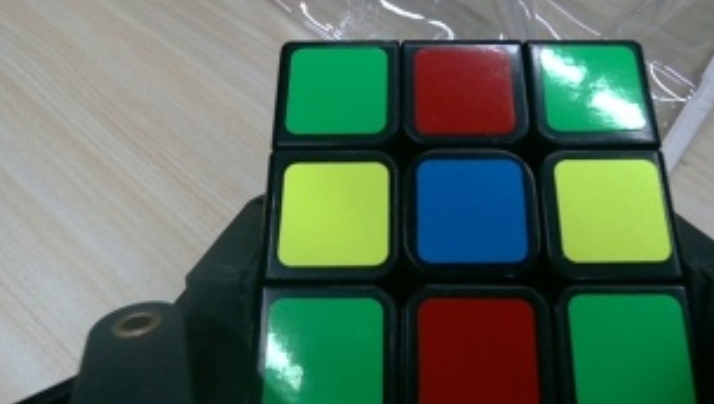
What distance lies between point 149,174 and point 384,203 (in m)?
0.172

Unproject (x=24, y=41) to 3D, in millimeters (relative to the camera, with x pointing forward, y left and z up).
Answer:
(245, 151, 74)

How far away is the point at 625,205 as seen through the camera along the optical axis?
0.066 meters

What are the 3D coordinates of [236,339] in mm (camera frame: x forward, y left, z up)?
(70, 16, -18)

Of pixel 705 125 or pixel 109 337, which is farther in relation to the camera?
pixel 705 125

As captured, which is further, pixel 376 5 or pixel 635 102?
pixel 376 5

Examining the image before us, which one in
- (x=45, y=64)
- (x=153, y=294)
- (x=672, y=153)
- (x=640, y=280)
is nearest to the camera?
(x=640, y=280)

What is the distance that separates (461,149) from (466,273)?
0.018 meters

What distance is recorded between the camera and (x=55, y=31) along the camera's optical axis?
0.812 feet

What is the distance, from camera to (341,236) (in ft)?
0.224

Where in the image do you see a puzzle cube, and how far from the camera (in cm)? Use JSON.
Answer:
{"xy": [470, 243], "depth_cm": 6.6}

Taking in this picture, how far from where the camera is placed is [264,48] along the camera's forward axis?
24.4 centimetres

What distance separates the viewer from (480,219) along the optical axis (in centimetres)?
6.7

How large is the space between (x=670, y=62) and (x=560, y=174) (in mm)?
227

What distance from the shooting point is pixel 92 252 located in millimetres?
203

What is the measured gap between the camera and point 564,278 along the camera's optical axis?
0.064 metres

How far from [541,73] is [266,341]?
5.3 cm

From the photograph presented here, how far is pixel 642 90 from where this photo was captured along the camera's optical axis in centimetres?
7.0
